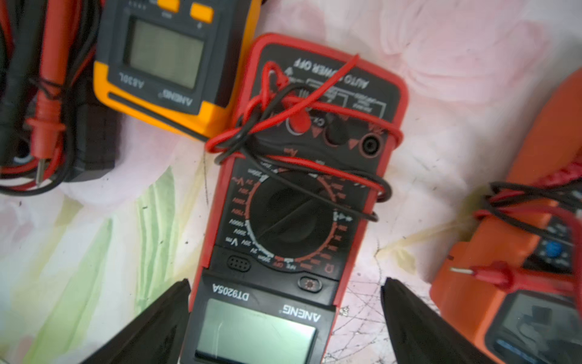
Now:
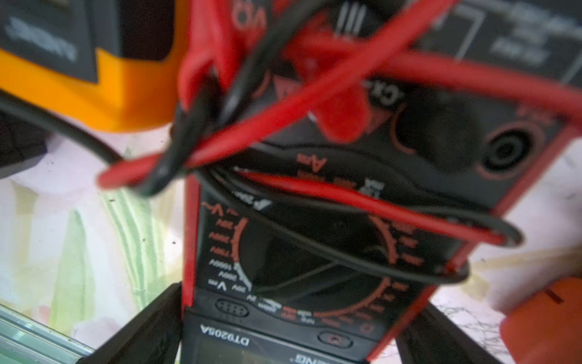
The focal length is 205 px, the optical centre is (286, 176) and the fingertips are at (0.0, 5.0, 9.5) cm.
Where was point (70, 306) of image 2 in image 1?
[60, 331]
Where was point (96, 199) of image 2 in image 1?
[132, 207]
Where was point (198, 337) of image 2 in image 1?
[209, 298]
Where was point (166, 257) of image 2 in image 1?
[177, 258]
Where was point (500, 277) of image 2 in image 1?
[419, 250]
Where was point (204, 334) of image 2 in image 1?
[214, 293]
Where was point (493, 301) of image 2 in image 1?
[421, 274]
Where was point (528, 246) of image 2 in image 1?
[423, 225]
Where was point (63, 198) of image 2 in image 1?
[104, 208]
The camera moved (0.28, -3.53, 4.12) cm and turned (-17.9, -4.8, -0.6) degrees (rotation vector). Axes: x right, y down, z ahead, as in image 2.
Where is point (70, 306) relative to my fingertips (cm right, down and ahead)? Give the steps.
Same point in image 1: (60, 331)
Lens distortion: small
Corrected for the turn = (60, 331) rotated by (17.9, 4.8, 0.6) degrees = (122, 239)
Disparity in y = 239 - 306 = -67 px
Pixels from centre = 239 - 176 = 63 px
Depth = (focal length · move down - pixels from centre · move ahead) / disparity = (205 · (-3.53) - 63 · 4.12) / (-67) = (-723.65 - 259.56) / (-67) = -983.21 / (-67) = 14.7 cm
Right of the camera ≈ -15.6 cm
Down from the camera ≈ 8.8 cm
From the fingertips = (right, down, depth) - fingertips = (-15.6, 8.8, 14.7) - (0.0, 5.0, 9.5) = (-15.6, 3.8, 5.2) cm
If I closed now, would that point be between the fingertips? no
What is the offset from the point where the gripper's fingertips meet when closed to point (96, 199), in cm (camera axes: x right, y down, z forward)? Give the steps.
Same point in image 1: (132, 207)
Lens distortion: small
Corrected for the turn = (132, 207) rotated by (17.9, 4.8, 0.6) degrees = (157, 141)
Disparity in x = 157 - 96 = 61 px
Pixels from centre = 157 - 286 = -129 px
Depth = (focal length · move right - pixels from centre · move ahead) / disparity = (205 · 0.28 - (-129) · 4.12) / 61 = (57.4 - (-531.48)) / 61 = 588.88 / 61 = 9.7 cm
Right of the camera = (x - centre x) · depth / focal length = (96 - 286) · 9.7 / 205 = -9.0 cm
Down from the camera = (y - centre y) · depth / focal length = (199 - 176) · 9.7 / 205 = 1.1 cm
From the fingertips = (right, down, depth) - fingertips = (-9.0, 1.1, 9.7) - (0.0, 5.0, 9.5) = (-9.0, -3.9, 0.2) cm
If I closed now, would that point be between the fingertips? no
